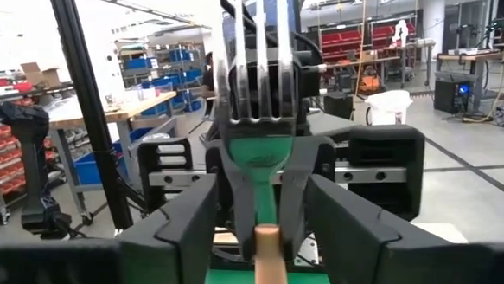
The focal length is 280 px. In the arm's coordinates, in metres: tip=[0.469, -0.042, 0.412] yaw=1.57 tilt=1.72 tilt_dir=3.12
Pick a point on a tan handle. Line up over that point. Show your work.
Tan handle: at (271, 274)
Going straight down, the gripper lands at: (258, 186)
Error right in the image ≈ 0.001 m
Error up in the image ≈ -0.003 m
Image right, in the arm's axes = (cos(yaw), sin(yaw)) = (cos(1.57), sin(1.57)) = (0.001, 1.000)
Image up, in the arm's axes = (-sin(yaw), cos(yaw)) = (-1.000, 0.001)
Move = error right * image right + error up * image up = 0.001 * (0.001, 1.000) + (-0.003) * (-1.000, 0.001) = (0.003, 0.001) m
Target = tip + move = (0.469, -0.042) + (0.003, 0.001) = (0.472, -0.041) m
Distance to move = sqrt(0.003^2 + 0.001^2) = 0.003 m
Already lined up (within 0.02 m)? 0.003 < 0.02, so yes
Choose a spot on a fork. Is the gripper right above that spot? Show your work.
Fork: at (258, 137)
Going straight down, the gripper lands at: (258, 186)
Error right in the image ≈ 0.001 m
Error up in the image ≈ 0.001 m
Image right, in the arm's axes = (cos(yaw), sin(yaw)) = (cos(1.57), sin(1.57)) = (0.001, 1.000)
Image up, in the arm's axes = (-sin(yaw), cos(yaw)) = (-1.000, 0.001)
Move = error right * image right + error up * image up = 0.001 * (0.001, 1.000) + 0.001 * (-1.000, 0.001) = (-0.001, 0.001) m
Target = tip + move = (0.469, -0.042) + (-0.001, 0.001) = (0.468, -0.041) m
Distance to move = sqrt((-0.001)^2 + 0.001^2) = 0.001 m
Lined up (within 0.02 m)? 0.001 < 0.02, so yes
